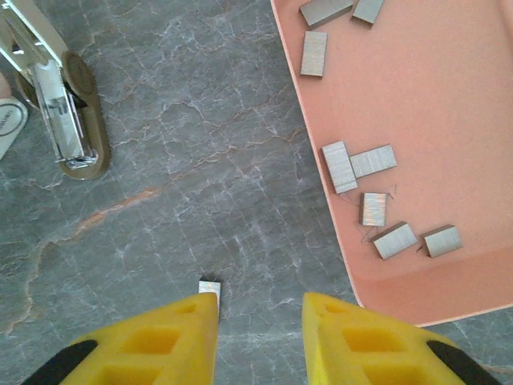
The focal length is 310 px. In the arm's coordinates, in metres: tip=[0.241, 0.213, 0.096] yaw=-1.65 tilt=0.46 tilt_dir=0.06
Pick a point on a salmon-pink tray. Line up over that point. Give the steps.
Salmon-pink tray: at (419, 83)
Spot straight below the gripper: (271, 253)
Error right in the image ≈ 0.082 m
Error up in the image ≈ 0.094 m
Image right, in the arm's axes = (cos(yaw), sin(yaw)) = (cos(-1.65), sin(-1.65)) = (-0.079, -0.997)
Image up, in the arm's axes = (-sin(yaw), cos(yaw)) = (0.997, -0.079)
Move = error right × image right + error up × image up = 0.082 × (-0.079, -0.997) + 0.094 × (0.997, -0.079) = (0.087, -0.089) m
Target = tip + move = (0.241, 0.213) + (0.087, -0.089) = (0.328, 0.124) m
Distance to move = √(0.087² + (-0.089)²) = 0.124 m
Lined up before the move (within 0.02 m)? 0.124 ≥ 0.02, so no
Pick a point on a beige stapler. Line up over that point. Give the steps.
Beige stapler: at (56, 82)
Spot straight below the gripper: (271, 253)
Error right in the image ≈ -0.110 m
Error up in the image ≈ 0.091 m
Image right, in the arm's axes = (cos(yaw), sin(yaw)) = (cos(-1.65), sin(-1.65)) = (-0.079, -0.997)
Image up, in the arm's axes = (-sin(yaw), cos(yaw)) = (0.997, -0.079)
Move = error right × image right + error up × image up = -0.110 × (-0.079, -0.997) + 0.091 × (0.997, -0.079) = (0.099, 0.102) m
Target = tip + move = (0.241, 0.213) + (0.099, 0.102) = (0.340, 0.315) m
Distance to move = √(0.099² + 0.102²) = 0.142 m
Lined up before the move (within 0.02 m)? 0.142 ≥ 0.02, so no
